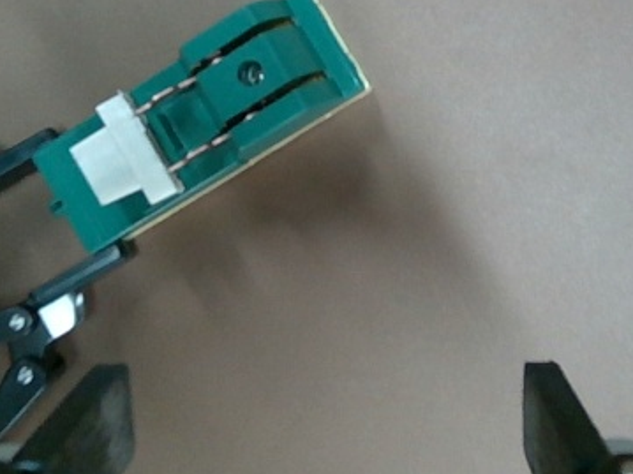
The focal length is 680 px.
**Question:** Distance, please: fingertips to the load switch at (223, 111). [inches] Round it. Reply in plain English.
**Answer:** 4 inches from the fingertips.

